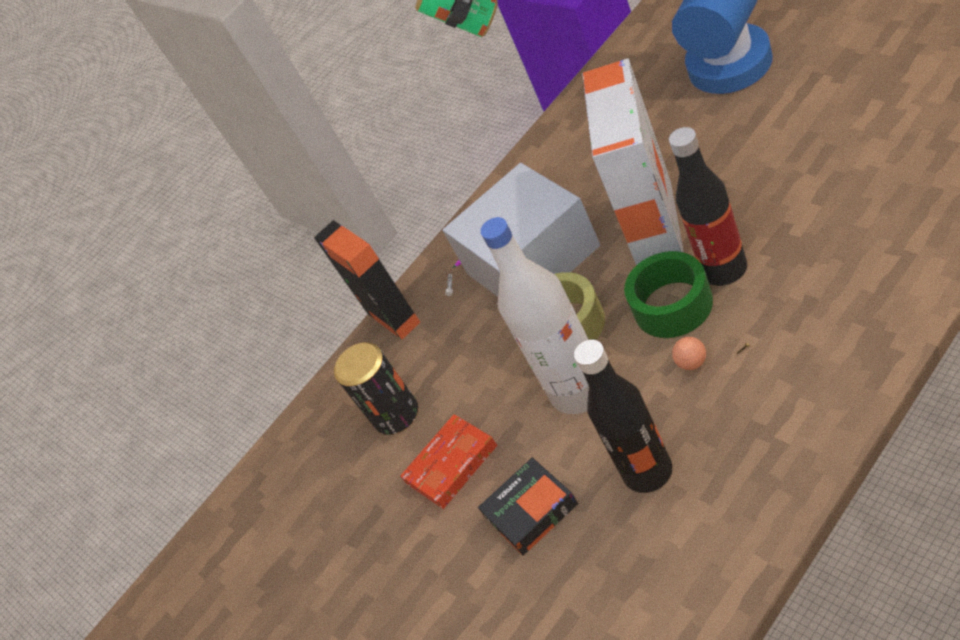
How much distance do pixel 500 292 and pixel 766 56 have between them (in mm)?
635

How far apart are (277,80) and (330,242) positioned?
48.54 inches

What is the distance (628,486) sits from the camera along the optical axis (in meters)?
1.273

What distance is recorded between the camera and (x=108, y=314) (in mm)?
3285

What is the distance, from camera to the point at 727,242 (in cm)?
135.7

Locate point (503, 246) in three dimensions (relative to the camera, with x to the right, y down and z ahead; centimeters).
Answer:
(2.5, -7.8, 118.1)

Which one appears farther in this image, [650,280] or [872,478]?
[872,478]

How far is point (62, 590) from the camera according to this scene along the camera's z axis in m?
2.672

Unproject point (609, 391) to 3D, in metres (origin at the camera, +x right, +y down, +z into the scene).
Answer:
(0.133, 0.073, 1.146)

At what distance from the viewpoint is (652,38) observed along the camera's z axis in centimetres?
177.2

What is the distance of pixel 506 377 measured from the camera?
144.8 centimetres

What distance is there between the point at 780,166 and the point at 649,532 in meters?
0.558

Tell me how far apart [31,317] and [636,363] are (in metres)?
2.566

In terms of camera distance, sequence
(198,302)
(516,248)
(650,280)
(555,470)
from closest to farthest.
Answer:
(516,248) → (555,470) → (650,280) → (198,302)

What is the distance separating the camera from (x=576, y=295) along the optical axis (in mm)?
1467

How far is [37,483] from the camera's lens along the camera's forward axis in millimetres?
2940
